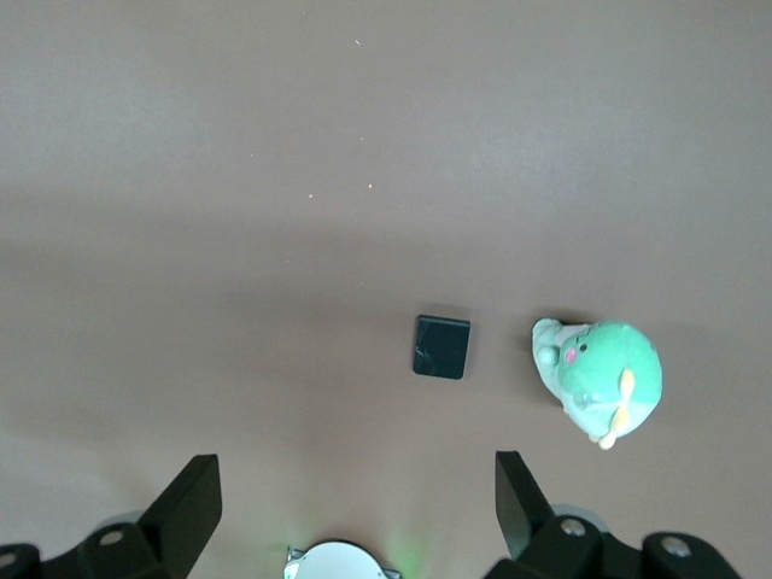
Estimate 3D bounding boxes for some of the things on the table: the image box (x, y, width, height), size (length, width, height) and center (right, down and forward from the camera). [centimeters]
1. green plush toy: [533, 318, 129, 132], [11.2, 9.3, 18.1], [23.5, 7.8, 53.9] cm

